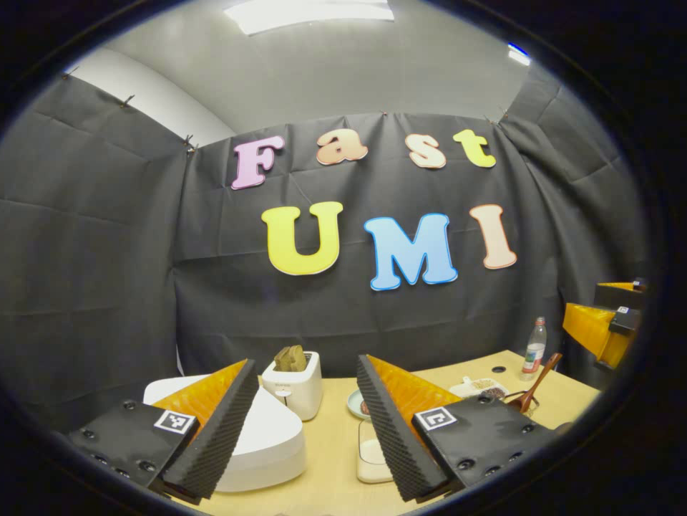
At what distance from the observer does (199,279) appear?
0.932m

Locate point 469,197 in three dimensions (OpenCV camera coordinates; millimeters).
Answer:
(554, -290, 851)

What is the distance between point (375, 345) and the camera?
0.833 m

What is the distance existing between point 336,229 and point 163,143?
119.8 cm

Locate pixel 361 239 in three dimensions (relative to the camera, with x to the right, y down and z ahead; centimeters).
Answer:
(7.1, -8.2, 91.1)

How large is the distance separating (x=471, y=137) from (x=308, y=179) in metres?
0.911

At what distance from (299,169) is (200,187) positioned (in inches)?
23.93

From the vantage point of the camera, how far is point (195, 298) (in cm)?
91.2

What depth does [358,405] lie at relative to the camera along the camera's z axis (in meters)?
0.549

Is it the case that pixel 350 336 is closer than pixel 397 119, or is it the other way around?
pixel 350 336

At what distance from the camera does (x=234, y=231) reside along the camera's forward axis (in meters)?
0.975

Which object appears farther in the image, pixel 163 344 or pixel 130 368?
pixel 163 344

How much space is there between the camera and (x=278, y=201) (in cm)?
99.1

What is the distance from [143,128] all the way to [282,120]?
2.227 metres

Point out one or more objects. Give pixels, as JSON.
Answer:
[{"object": "white rice cooker", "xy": [266, 438]}]

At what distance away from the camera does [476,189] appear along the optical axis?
33.44 inches

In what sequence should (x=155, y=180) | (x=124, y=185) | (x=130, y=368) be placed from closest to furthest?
1. (x=130, y=368)
2. (x=124, y=185)
3. (x=155, y=180)

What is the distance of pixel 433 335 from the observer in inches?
31.24
